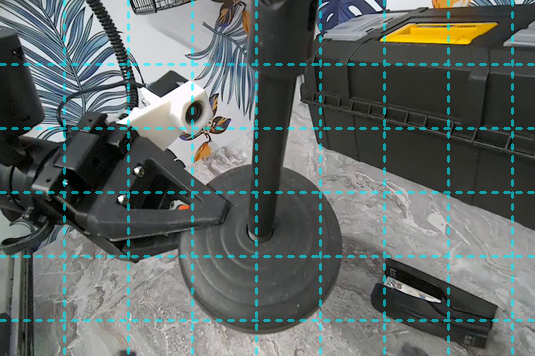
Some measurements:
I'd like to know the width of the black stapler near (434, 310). 49 millimetres
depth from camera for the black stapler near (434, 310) 298 millimetres
